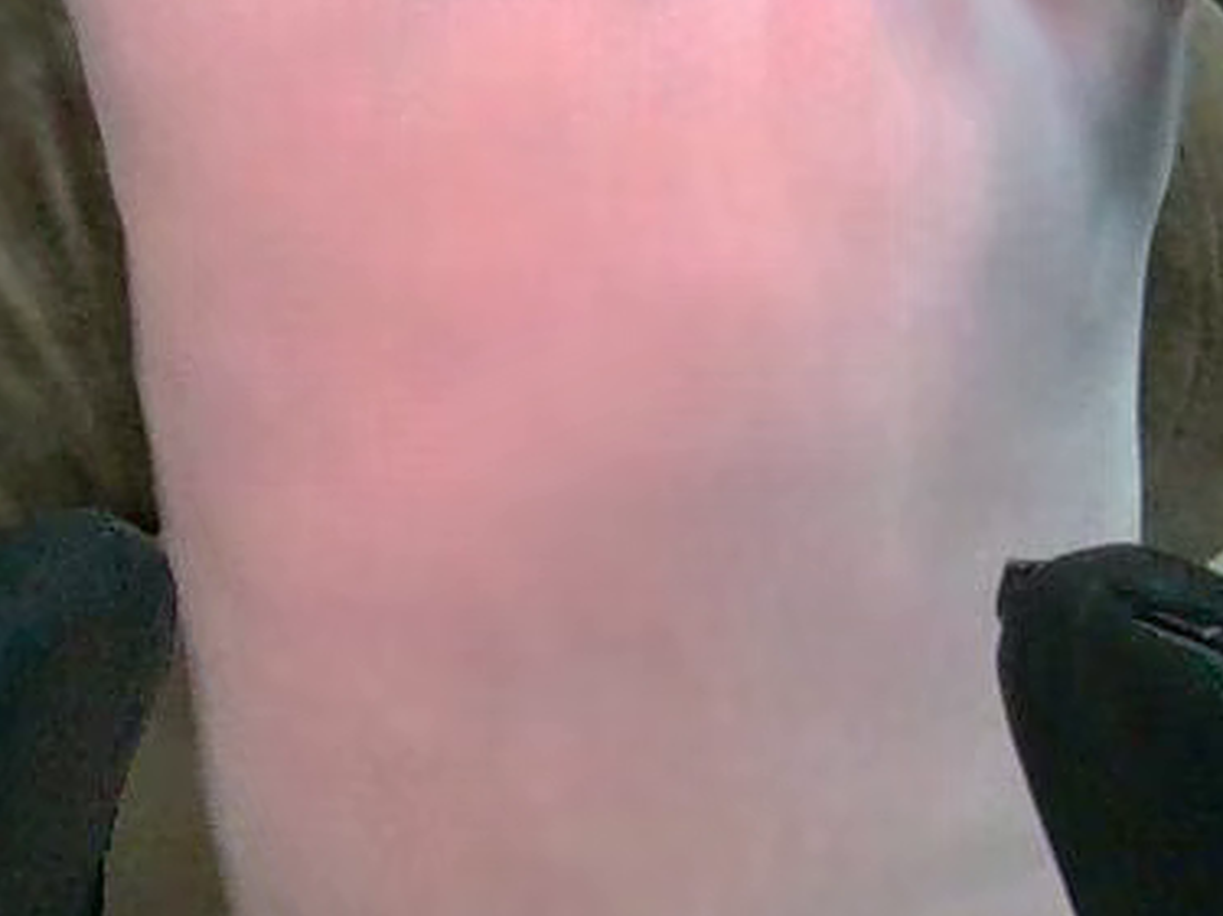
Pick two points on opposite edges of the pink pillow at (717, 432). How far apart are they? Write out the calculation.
True size ≈ 24.3 cm
Edges: (161, 479), (1132, 398)
Size in the image = √((1132 − 161)² + (479 − 398)²) = 974 px
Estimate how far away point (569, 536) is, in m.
0.30
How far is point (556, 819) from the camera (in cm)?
32.9
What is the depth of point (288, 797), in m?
0.35
